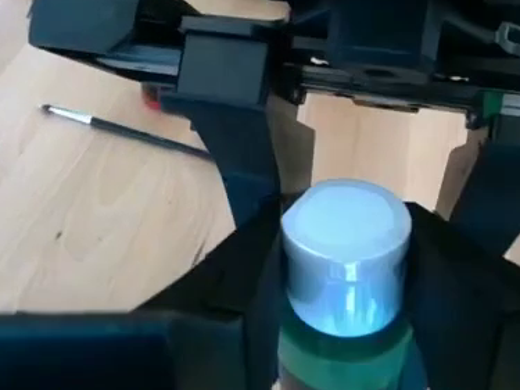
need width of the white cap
0.8 in

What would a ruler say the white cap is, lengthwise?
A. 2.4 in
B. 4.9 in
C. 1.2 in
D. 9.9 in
C

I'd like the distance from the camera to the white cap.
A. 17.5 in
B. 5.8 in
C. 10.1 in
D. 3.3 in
D

